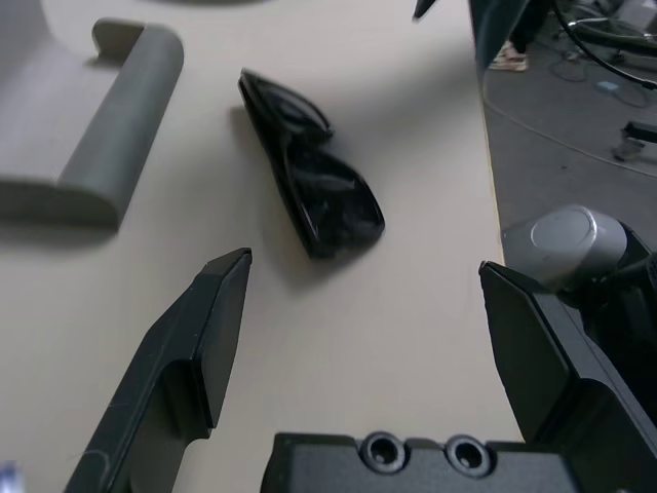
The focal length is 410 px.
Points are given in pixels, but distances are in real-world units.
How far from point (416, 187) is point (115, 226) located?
6.46 inches

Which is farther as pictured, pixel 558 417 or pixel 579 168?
pixel 579 168

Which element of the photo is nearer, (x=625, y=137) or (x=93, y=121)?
(x=93, y=121)

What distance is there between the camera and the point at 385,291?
0.191 metres

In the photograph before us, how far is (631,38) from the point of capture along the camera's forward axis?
2.015 meters

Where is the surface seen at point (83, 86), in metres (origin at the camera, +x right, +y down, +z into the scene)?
(-0.158, -0.104, 0.259)

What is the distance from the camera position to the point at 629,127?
1.633 m

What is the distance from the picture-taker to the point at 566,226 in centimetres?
41.7

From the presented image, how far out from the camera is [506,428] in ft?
0.521

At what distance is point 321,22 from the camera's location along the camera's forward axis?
1.238 feet

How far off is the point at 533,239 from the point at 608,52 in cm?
236.2

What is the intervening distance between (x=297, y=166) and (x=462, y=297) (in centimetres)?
10.9

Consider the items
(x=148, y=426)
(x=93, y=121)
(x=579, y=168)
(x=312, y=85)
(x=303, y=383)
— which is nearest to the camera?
(x=148, y=426)

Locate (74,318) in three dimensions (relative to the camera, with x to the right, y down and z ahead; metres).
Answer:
(-0.101, 0.028, 0.160)

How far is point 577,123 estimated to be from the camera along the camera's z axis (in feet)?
5.638

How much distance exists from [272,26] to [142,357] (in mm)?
353

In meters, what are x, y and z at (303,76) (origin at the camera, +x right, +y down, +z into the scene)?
(-0.019, -0.131, 0.309)

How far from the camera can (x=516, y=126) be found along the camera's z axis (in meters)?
1.663

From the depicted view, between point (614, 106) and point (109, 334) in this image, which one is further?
point (614, 106)

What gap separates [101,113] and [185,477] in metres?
0.181

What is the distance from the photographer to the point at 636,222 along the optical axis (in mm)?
1366

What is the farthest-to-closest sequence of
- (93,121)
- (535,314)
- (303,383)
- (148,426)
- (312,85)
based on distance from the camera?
(312,85)
(93,121)
(303,383)
(535,314)
(148,426)

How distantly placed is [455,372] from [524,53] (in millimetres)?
2277
